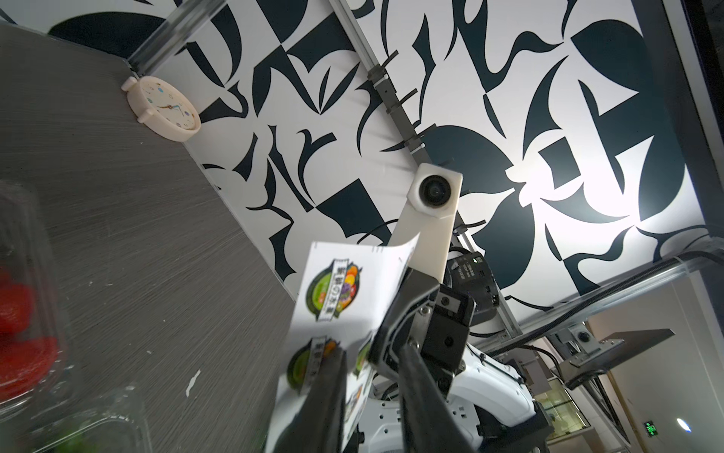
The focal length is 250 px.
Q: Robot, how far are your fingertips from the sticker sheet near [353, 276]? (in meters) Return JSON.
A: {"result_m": 0.036}
